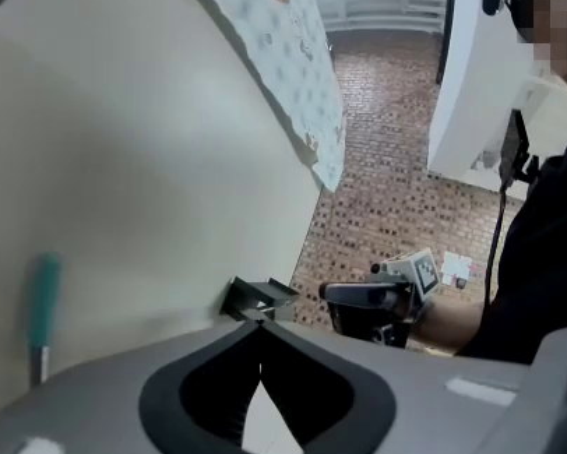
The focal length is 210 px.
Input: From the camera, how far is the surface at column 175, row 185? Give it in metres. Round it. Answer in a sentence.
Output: Measured from the camera, the surface at column 175, row 185 is 0.25 metres away.
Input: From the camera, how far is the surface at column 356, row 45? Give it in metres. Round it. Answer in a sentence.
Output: Measured from the camera, the surface at column 356, row 45 is 2.79 metres away.
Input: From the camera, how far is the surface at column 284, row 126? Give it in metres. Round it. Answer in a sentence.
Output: Measured from the camera, the surface at column 284, row 126 is 0.45 metres away.
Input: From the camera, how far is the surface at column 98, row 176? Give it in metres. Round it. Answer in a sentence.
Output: Measured from the camera, the surface at column 98, row 176 is 0.16 metres away.
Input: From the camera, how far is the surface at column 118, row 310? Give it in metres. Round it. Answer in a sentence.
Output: Measured from the camera, the surface at column 118, row 310 is 0.21 metres away.
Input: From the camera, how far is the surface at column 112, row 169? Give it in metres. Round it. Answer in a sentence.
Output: Measured from the camera, the surface at column 112, row 169 is 0.17 metres away.
